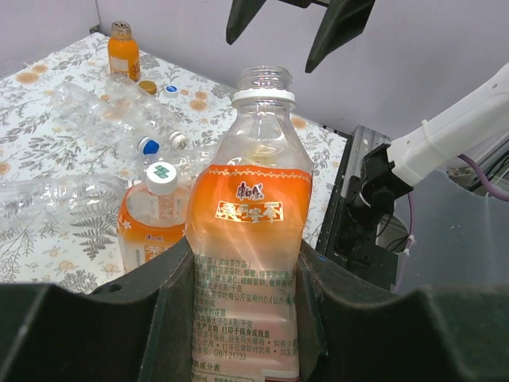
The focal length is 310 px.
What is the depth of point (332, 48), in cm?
24.1
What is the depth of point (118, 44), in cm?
63.9
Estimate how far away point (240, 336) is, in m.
0.101
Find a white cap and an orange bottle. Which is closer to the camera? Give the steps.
White cap: at (161, 174), depth ≈ 30.7 cm
Orange bottle: at (122, 47), depth ≈ 64.2 cm
Depths: 30.7 < 64.2
Answer: white cap
